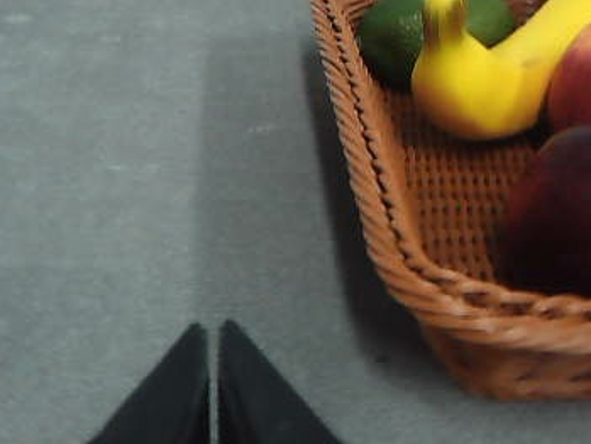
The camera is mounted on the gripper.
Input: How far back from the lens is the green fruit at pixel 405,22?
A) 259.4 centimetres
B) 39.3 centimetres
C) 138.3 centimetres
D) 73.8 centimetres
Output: B
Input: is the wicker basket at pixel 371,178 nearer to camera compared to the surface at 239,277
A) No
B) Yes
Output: B
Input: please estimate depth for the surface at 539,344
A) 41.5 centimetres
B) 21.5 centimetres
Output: B
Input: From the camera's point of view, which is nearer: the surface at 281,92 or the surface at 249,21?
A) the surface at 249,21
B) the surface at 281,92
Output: B
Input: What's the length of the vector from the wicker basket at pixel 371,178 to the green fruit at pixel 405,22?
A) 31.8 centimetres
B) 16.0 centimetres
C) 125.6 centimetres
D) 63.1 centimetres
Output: B
